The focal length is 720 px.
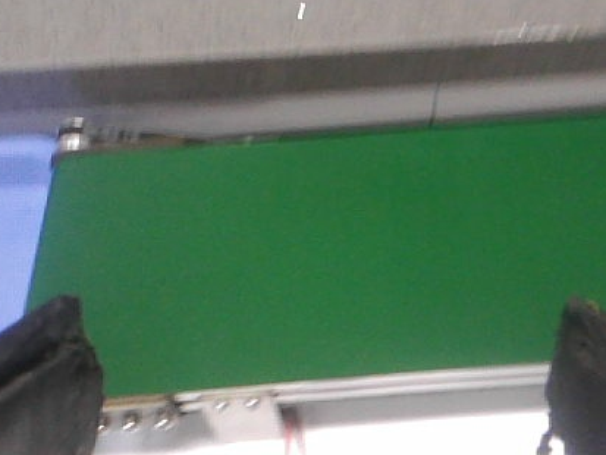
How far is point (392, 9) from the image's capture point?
0.44m

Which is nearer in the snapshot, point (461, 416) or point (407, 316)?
point (407, 316)

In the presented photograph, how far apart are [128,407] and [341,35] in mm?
239

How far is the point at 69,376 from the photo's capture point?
100 millimetres

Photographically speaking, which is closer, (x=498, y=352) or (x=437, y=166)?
(x=498, y=352)

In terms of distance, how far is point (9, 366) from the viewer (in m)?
0.09

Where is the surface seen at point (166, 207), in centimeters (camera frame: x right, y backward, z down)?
(-7.4, -39.5, -1.1)

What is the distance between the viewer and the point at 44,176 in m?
0.49

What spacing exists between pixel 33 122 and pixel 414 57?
24.8cm

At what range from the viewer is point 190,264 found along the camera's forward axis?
37.4cm

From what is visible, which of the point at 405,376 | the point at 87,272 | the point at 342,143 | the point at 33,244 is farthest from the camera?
the point at 33,244

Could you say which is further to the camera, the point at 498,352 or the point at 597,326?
the point at 498,352

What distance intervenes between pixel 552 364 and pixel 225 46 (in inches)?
13.93

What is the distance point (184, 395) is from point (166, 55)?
203 millimetres

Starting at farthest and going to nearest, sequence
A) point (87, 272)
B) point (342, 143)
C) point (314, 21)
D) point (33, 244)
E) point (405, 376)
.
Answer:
point (33, 244), point (314, 21), point (342, 143), point (87, 272), point (405, 376)

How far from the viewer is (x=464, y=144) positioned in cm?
40.0

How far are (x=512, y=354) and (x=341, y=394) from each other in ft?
0.27

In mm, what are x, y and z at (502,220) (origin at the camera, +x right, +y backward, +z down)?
(104, -372, -3)

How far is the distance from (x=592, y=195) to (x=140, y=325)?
24.1 centimetres

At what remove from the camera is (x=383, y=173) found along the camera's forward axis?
1.294ft

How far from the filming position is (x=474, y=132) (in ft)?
1.32

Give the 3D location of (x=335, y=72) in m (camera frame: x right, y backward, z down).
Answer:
(0.020, -0.436, -0.095)

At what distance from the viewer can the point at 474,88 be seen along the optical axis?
45.1 cm
